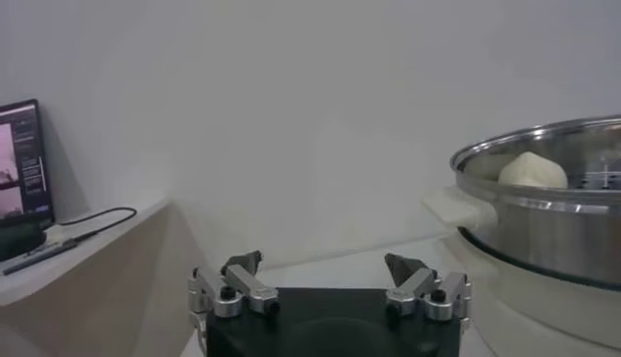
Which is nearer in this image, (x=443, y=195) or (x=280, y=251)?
(x=443, y=195)

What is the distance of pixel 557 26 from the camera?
0.559m

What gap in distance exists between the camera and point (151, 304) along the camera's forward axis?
749mm

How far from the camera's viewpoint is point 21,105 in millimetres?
671

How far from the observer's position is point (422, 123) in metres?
0.614

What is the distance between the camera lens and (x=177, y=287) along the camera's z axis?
733 mm

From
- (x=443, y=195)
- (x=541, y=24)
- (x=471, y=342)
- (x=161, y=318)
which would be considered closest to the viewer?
(x=443, y=195)

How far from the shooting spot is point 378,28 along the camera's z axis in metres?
0.589

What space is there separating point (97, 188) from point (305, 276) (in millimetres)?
495

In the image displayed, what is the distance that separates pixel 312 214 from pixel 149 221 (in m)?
0.362

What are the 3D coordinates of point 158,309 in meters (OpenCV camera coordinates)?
(-0.364, 0.308, 0.751)

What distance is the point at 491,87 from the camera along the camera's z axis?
59.0 cm

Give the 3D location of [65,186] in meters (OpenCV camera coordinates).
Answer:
(-0.550, 0.015, 0.704)

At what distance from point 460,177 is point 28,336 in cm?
106.9

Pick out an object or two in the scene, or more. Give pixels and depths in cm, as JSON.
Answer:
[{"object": "steamer", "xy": [553, 208], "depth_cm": 23.6}, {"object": "laptop screen", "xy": [19, 165], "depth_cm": 66.8}]

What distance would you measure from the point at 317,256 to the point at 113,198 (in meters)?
0.468

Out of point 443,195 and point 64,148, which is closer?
point 443,195

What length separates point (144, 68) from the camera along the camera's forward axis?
0.641 meters
